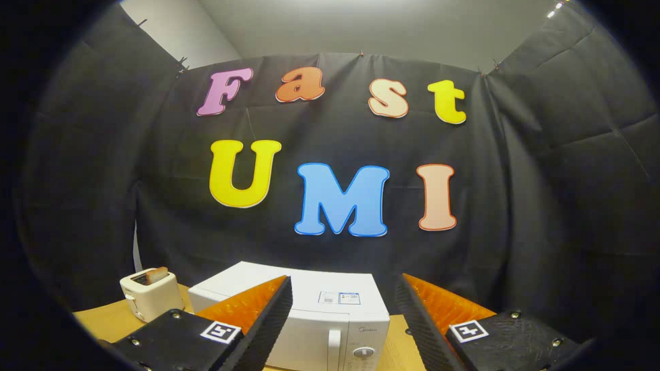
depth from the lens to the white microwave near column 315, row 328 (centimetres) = 29
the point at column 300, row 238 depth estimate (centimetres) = 79
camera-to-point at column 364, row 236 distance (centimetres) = 77
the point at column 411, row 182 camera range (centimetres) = 79
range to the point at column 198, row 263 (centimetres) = 76
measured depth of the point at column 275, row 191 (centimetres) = 83
